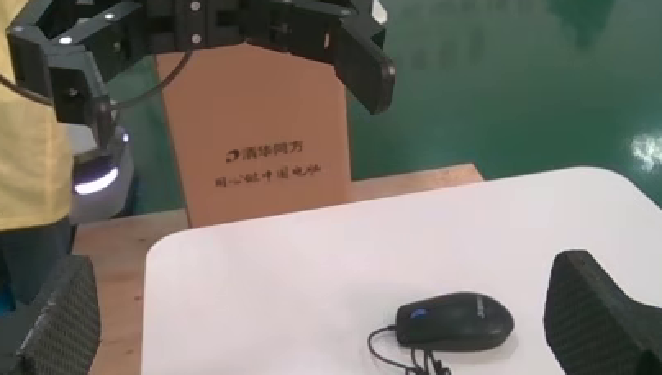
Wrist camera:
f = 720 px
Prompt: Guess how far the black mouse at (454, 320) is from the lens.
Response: around 21.7 inches

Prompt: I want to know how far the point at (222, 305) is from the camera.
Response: around 23.8 inches

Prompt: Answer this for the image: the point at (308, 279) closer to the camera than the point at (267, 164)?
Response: yes

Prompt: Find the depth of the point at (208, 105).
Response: around 46.4 inches

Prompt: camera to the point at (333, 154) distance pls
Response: around 49.6 inches

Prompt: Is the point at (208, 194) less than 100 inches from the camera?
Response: yes

